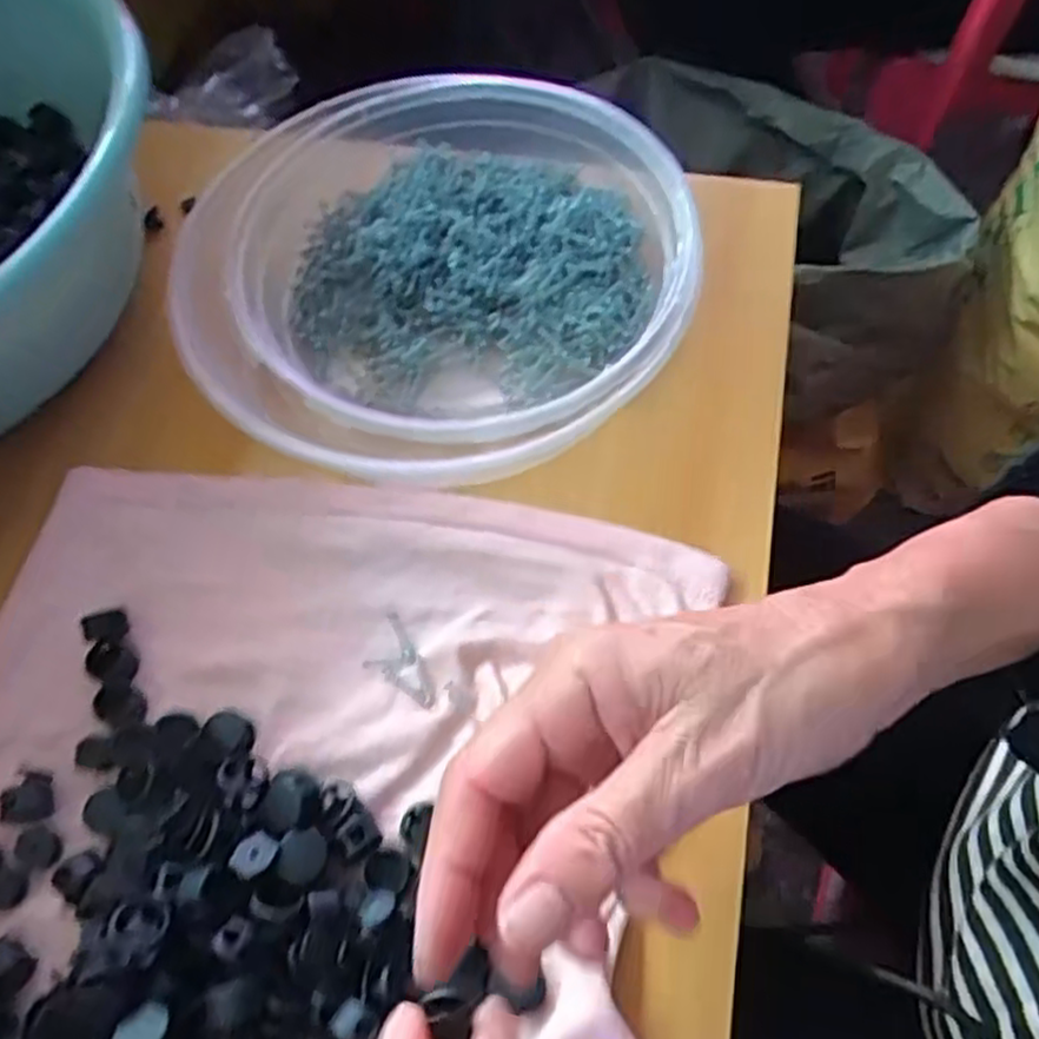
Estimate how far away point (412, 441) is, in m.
0.353
